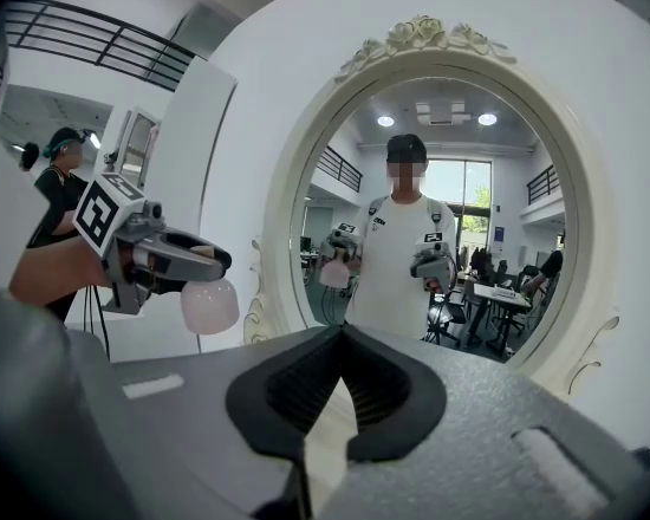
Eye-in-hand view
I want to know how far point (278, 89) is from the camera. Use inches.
14.3 inches
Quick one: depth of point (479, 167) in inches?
134.7 inches
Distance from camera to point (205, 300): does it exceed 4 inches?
yes
